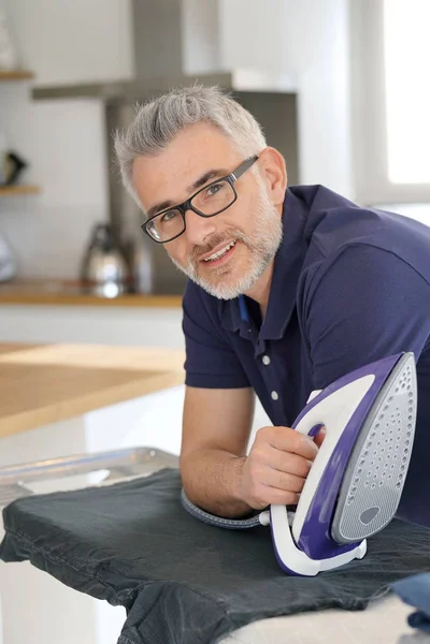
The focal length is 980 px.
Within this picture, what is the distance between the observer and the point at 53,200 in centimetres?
428

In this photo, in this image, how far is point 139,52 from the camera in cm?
386

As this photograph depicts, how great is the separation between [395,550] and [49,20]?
11.7 ft

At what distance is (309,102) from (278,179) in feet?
7.05

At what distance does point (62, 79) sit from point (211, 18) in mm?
773

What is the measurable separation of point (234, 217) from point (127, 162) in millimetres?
198

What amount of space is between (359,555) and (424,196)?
265 centimetres

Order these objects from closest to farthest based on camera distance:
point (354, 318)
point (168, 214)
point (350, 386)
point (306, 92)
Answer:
point (350, 386), point (354, 318), point (168, 214), point (306, 92)

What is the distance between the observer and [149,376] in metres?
2.17

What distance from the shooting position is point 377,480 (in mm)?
1005

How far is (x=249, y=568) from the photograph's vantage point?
3.51 ft

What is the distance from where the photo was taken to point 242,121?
1487mm

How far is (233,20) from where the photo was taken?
358 cm

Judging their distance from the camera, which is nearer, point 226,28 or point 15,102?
point 226,28

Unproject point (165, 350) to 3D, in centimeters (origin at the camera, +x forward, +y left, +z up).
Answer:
(248, 13, -7)

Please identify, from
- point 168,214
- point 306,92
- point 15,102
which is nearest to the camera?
point 168,214

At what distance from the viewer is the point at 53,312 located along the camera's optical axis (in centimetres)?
372

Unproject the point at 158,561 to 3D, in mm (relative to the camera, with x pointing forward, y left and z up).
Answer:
(1099, 64, -271)

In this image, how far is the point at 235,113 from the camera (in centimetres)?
149

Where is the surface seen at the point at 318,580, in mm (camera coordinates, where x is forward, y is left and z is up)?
(1024, -109, -272)

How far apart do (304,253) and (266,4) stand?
2.33m

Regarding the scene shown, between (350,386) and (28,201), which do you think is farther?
(28,201)

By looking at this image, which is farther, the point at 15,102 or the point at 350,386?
the point at 15,102
